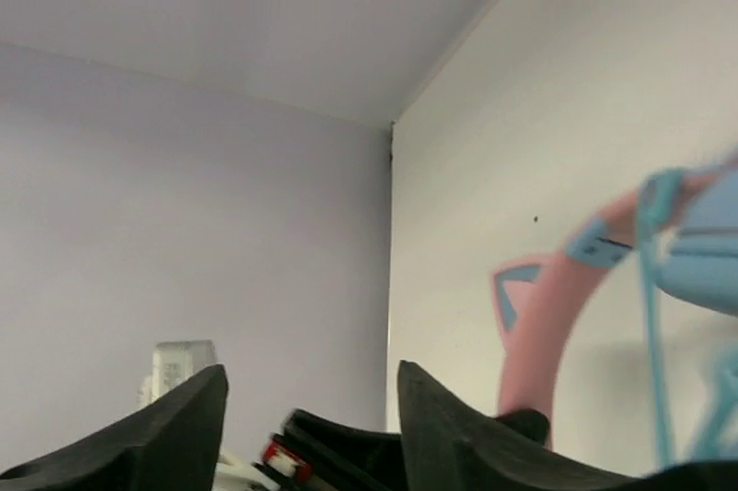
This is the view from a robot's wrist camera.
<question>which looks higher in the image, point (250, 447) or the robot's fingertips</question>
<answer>the robot's fingertips</answer>
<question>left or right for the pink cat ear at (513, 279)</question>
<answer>right</answer>
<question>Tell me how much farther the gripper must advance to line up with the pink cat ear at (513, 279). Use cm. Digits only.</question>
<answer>9.5</answer>
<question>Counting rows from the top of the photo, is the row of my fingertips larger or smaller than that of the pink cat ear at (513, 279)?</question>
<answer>larger</answer>
